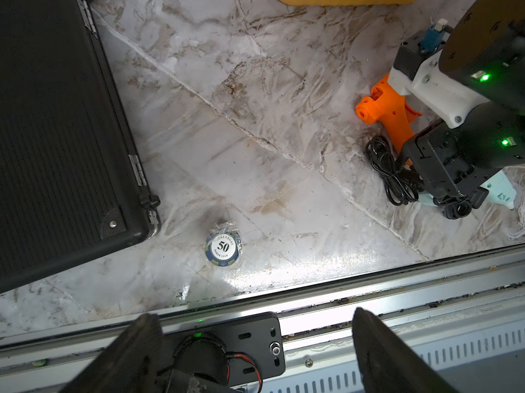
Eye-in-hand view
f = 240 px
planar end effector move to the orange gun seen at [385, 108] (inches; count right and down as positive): 6.3, -1.5
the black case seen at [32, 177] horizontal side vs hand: left
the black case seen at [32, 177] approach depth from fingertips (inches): 5.3
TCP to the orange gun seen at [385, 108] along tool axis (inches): 9.6
